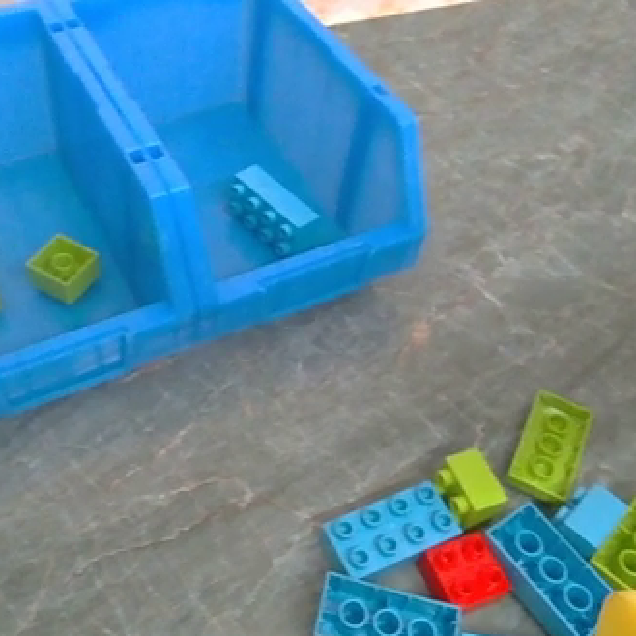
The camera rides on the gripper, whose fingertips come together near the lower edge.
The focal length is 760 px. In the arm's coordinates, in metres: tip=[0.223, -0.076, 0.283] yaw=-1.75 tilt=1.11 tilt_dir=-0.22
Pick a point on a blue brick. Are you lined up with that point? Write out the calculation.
Blue brick: pixel (368, 621)
Spot straight below the gripper: below the image
Gap right in the image ≈ 0.077 m
Gap up in the image ≈ 0.082 m
Image right, in the arm's axes = (cos(yaw), sin(yaw)) = (cos(-1.75), sin(-1.75)) = (-0.178, -0.984)
Image up, in the arm's axes = (-sin(yaw), cos(yaw)) = (0.984, -0.178)
Move = gap right × image right + gap up × image up = 0.077 × (-0.178, -0.984) + 0.082 × (0.984, -0.178) = (0.067, -0.090) m
New position = tip + move = (0.223, -0.076) + (0.067, -0.090) = (0.290, -0.166) m
Length of the move = √(0.067² + (-0.090)²) = 0.112 m
Lined up (within 0.02 m)? 0.112 ≥ 0.02, so no
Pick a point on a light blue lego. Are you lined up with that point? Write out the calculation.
Light blue lego: pixel (381, 534)
Spot straight below the gripper: below the image
Gap right in the image ≈ 0.086 m
Gap up in the image ≈ 0.123 m
Image right, in the arm's axes = (cos(yaw), sin(yaw)) = (cos(-1.75), sin(-1.75)) = (-0.178, -0.984)
Image up, in the arm's axes = (-sin(yaw), cos(yaw)) = (0.984, -0.178)
Move = gap right × image right + gap up × image up = 0.086 × (-0.178, -0.984) + 0.123 × (0.984, -0.178) = (0.106, -0.107) m
New position = tip + move = (0.223, -0.076) + (0.106, -0.107) = (0.329, -0.183) m
Length of the move = √(0.106² + (-0.107)²) = 0.151 m
Lined up (within 0.02 m)? 0.151 ≥ 0.02, so no
